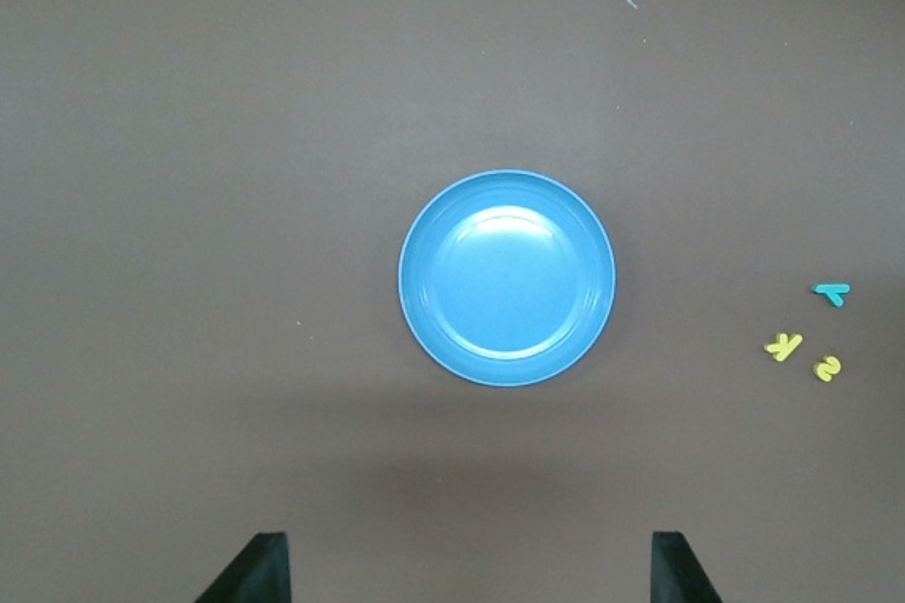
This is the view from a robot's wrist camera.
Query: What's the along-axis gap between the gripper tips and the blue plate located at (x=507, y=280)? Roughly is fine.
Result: 418 mm
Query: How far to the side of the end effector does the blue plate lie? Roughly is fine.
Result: Right: 6 mm
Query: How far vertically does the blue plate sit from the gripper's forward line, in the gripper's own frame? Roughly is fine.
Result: Up: 57 mm
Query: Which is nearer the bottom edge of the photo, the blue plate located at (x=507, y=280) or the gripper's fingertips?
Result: The gripper's fingertips
